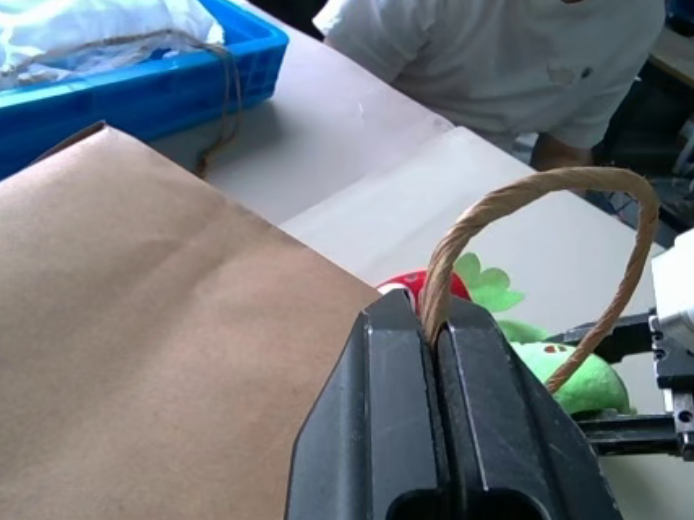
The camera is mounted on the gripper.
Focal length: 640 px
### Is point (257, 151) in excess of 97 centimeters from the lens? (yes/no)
no

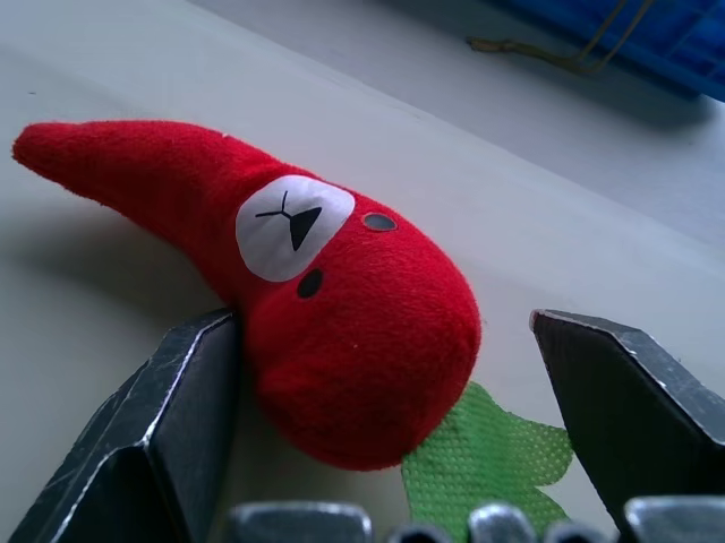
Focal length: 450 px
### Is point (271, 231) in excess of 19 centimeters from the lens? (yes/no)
no

